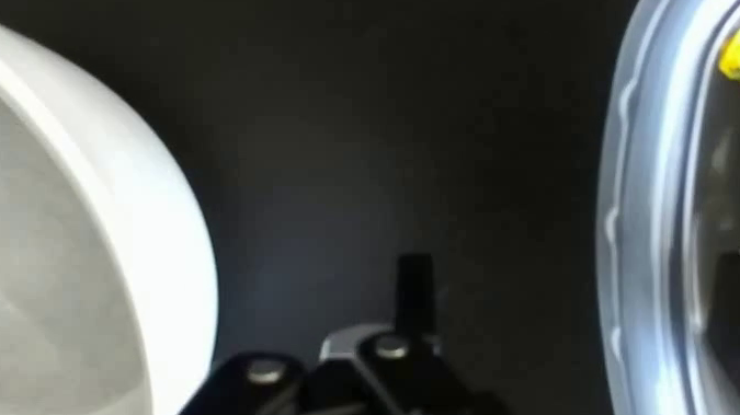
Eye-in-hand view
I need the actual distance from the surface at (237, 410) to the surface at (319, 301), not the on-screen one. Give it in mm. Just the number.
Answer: 117
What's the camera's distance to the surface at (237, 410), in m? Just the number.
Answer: 0.108
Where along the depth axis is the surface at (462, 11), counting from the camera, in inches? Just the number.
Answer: 7.8
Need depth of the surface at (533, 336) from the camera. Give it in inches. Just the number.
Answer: 8.3
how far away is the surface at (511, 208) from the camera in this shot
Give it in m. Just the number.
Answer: 0.205
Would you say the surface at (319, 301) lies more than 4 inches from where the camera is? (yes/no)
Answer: Yes
